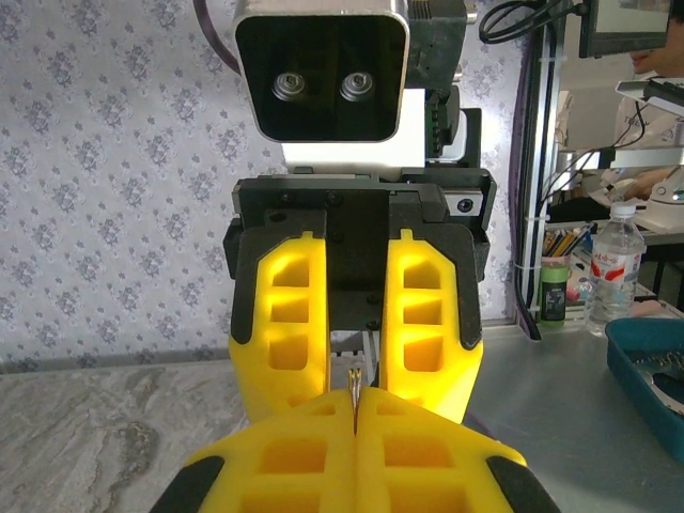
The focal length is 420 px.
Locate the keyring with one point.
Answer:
(354,387)

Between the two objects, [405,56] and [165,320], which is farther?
[165,320]

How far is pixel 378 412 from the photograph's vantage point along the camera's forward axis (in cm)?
8.0

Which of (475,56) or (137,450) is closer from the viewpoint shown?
(137,450)

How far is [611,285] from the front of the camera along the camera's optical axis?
26.54 inches

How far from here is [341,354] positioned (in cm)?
73.2

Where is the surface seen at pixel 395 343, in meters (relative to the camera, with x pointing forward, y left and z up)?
(0.109, -0.013, -0.023)

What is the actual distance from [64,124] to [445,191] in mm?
719

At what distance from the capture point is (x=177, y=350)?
811 mm

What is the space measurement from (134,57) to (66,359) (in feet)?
1.917

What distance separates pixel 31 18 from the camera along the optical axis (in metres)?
0.602

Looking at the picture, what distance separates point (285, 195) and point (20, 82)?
727 millimetres

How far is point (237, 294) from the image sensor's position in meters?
0.118

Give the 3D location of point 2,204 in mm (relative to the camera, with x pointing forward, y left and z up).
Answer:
(699, 581, 89)

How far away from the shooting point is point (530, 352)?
688mm

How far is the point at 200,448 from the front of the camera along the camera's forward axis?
1.799 feet

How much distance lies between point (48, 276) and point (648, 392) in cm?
94.7
